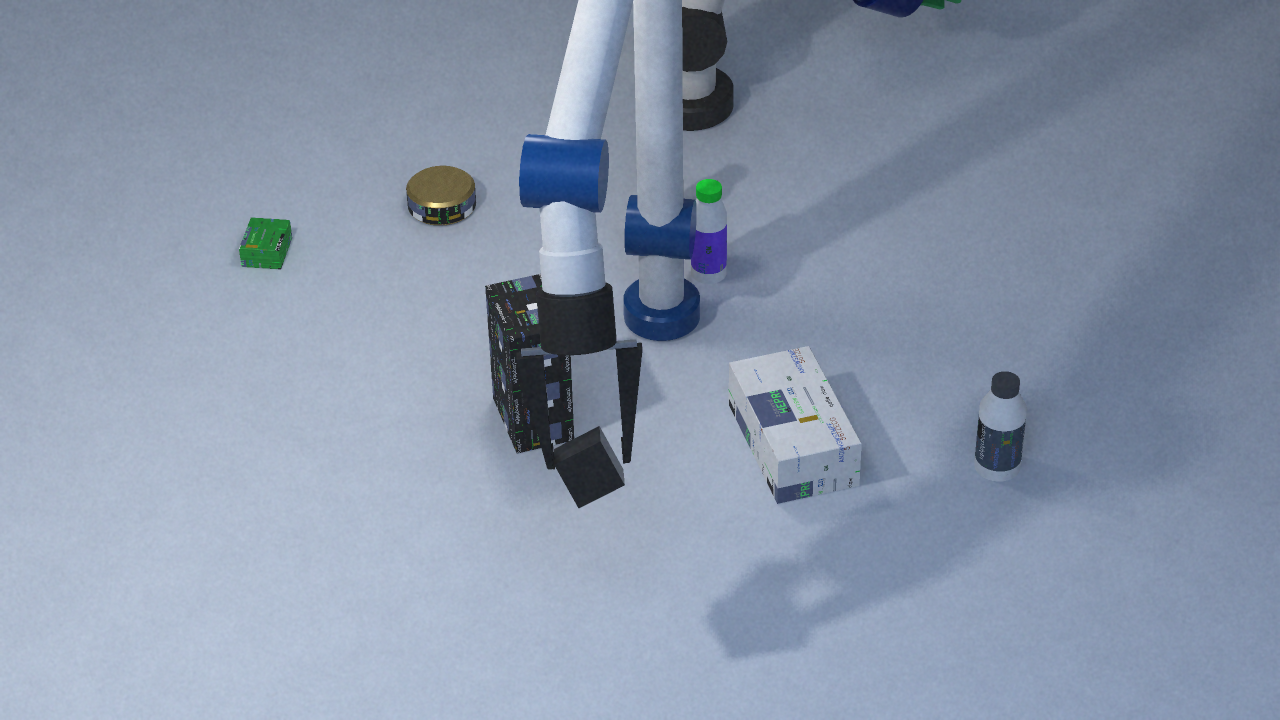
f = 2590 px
Less than 7.2 metres from the camera: is that where the can at (441, 195) is?
Answer:
yes
Is the camera closer to point (775, 371) than to the block at (589, 467)?
Answer:
no
Please verify whether the lens is less than 2 metres from the bottle at (1001, 429).
Answer:
no
What's the camera's distance to point (613, 356), in metres?
Answer:
3.00 metres
Calculate the distance from the box at (794, 424) to the can at (441, 195). [metres]
Answer:
0.62 metres
